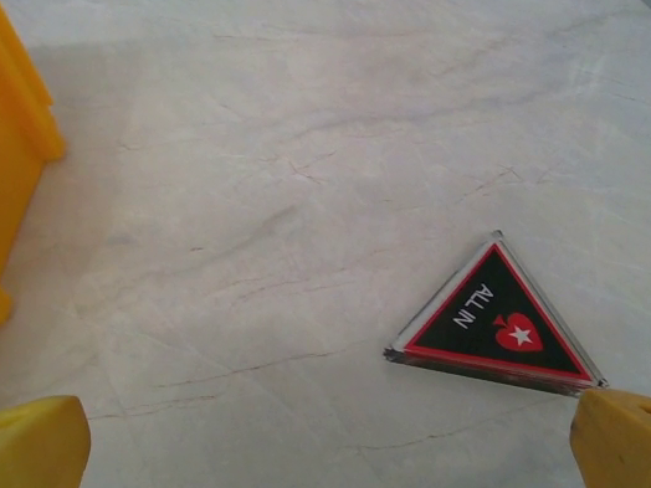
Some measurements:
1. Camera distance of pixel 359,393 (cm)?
16.1 cm
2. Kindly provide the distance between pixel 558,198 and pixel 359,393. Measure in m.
0.125 m
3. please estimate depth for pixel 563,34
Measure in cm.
29.9 cm
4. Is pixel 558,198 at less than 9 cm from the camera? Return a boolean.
false
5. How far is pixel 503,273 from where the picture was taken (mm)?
180 mm
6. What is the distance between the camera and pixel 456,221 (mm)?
206 mm
